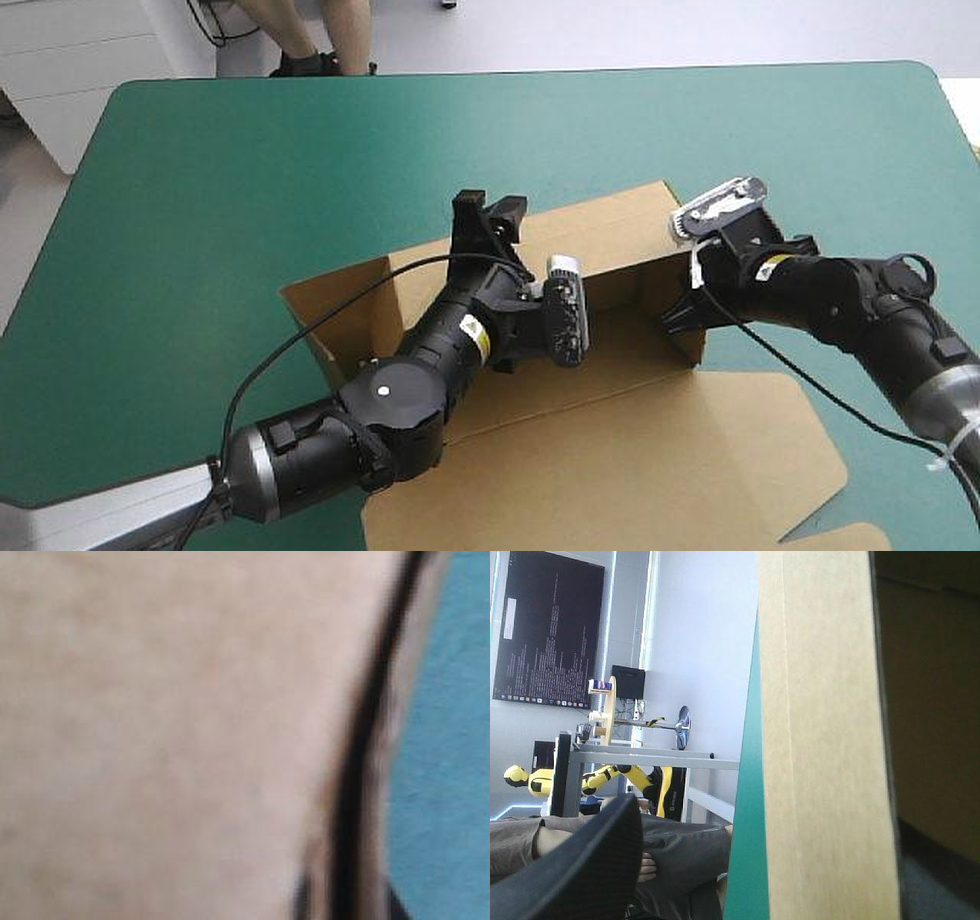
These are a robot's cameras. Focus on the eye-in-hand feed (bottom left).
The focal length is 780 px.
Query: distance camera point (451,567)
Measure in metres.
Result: 0.283 m from the camera.
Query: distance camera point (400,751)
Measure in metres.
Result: 0.263 m from the camera.
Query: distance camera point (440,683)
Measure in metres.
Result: 0.269 m from the camera.
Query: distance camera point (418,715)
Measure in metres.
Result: 0.266 m from the camera.
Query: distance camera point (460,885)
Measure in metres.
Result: 0.248 m from the camera.
